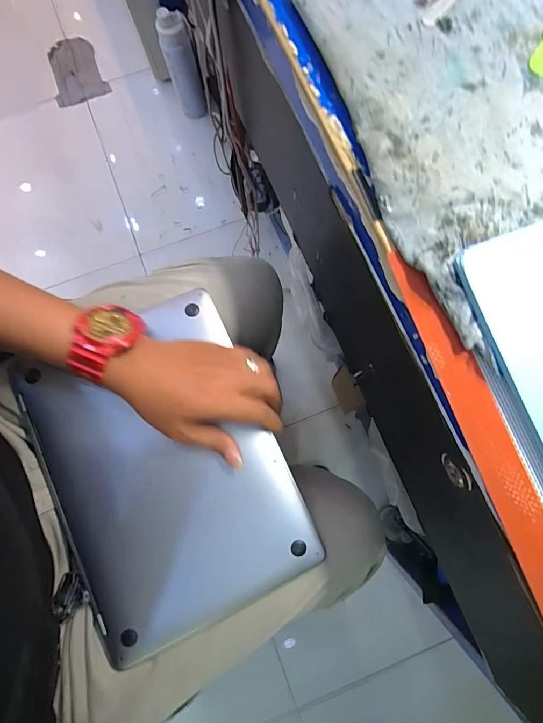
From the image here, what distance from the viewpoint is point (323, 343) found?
26.82 inches

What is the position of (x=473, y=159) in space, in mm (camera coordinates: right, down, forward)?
(132, -131, 242)

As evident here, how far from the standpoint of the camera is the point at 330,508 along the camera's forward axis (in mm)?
387

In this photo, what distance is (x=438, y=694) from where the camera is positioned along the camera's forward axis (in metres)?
0.844

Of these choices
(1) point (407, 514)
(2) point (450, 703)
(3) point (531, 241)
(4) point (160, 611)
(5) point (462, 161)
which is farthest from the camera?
(2) point (450, 703)

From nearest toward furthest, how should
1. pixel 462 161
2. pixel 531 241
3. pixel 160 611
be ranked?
pixel 531 241 → pixel 462 161 → pixel 160 611

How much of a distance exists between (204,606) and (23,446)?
0.230 meters

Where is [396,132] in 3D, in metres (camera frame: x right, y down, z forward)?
(0.081, -0.147, 0.244)

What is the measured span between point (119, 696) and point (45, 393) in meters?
0.287

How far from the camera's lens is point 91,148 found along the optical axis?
150.0cm

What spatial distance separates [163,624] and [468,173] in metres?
0.435

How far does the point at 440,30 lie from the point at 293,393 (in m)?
0.845

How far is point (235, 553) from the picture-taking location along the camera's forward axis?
36.6 cm

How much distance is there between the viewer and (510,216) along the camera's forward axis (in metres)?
0.230

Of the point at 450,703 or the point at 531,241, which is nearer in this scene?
the point at 531,241

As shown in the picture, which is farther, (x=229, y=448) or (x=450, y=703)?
(x=450, y=703)

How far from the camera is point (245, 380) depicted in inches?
14.08

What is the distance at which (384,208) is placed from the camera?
0.795 feet

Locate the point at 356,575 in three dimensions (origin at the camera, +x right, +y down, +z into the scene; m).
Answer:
(0.092, 0.228, 0.398)

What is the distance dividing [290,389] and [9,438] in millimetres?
734

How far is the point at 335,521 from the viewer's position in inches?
15.05

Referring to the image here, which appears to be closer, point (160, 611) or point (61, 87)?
point (160, 611)

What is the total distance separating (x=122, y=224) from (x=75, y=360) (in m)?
1.624
